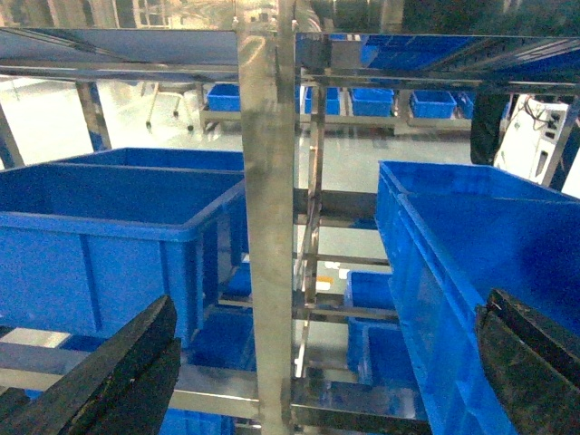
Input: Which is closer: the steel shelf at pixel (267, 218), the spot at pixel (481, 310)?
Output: The spot at pixel (481, 310).
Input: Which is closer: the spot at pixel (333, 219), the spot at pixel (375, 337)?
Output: The spot at pixel (375, 337).
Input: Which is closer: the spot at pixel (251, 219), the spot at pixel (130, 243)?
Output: The spot at pixel (251, 219).
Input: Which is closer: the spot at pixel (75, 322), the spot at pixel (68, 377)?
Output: The spot at pixel (68, 377).
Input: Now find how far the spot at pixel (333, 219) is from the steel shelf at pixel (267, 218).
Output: 0.85 meters.
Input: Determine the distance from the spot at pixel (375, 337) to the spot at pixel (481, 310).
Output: 0.89 meters.
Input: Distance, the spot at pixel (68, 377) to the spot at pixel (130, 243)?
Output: 0.39 meters.
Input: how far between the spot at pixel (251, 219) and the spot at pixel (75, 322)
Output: 0.35 meters.
